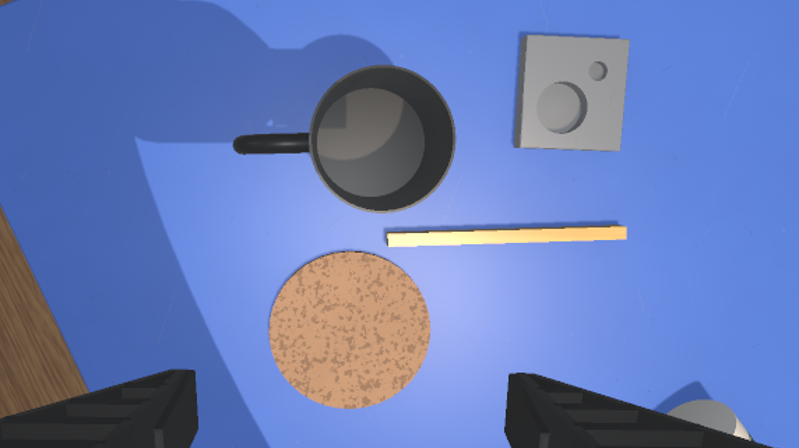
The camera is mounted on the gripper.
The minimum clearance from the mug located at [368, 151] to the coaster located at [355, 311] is 3 cm.
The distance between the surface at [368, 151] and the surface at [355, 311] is 10 cm.
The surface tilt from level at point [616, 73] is 0°.
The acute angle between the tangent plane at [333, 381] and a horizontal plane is 0°.
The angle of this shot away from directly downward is 10°.
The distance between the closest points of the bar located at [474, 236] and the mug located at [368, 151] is 2 cm.
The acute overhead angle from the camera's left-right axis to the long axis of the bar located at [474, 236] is 1°.
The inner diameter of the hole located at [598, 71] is 1 cm.
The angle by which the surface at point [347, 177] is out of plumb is 90°.
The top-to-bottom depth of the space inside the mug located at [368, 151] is 8 cm.
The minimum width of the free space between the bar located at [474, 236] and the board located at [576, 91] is 5 cm.
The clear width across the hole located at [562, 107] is 3 cm.
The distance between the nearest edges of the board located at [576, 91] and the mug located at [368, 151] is 6 cm.
